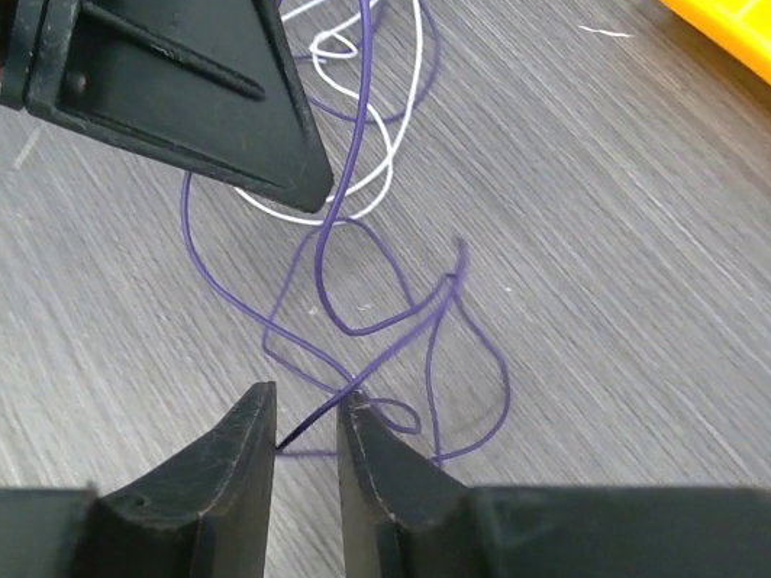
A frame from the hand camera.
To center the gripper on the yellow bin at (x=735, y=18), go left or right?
Right
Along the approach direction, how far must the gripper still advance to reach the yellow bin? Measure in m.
0.170 m
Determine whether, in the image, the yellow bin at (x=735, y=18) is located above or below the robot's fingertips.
Above
